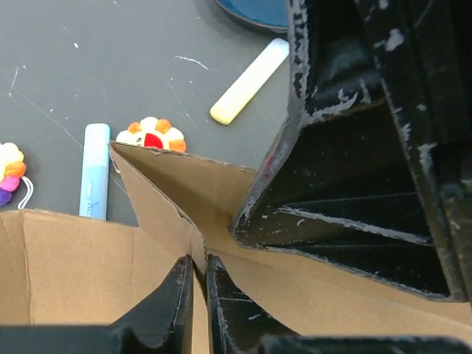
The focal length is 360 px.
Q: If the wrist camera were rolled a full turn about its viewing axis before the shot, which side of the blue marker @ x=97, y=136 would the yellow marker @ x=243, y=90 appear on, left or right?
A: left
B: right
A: B
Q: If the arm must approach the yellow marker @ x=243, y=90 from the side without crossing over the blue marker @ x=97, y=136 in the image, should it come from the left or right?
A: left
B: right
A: B
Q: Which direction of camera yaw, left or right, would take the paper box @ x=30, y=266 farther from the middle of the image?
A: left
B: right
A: B
